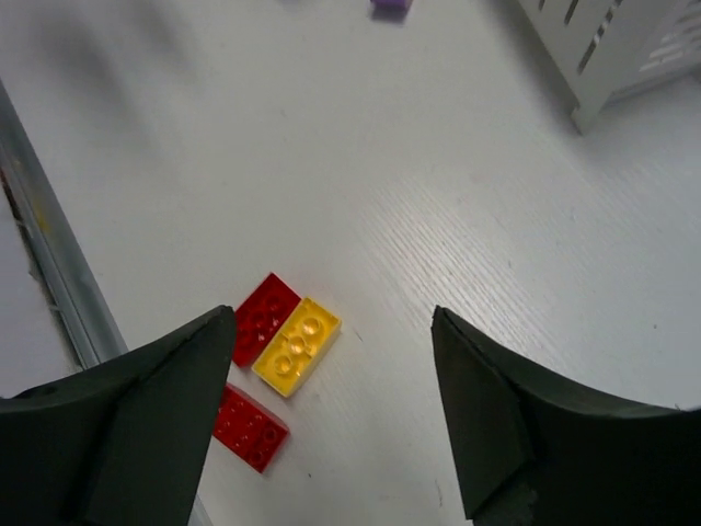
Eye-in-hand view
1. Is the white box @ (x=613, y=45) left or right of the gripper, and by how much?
Right 0.166 metres
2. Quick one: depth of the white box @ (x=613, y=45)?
0.260 metres
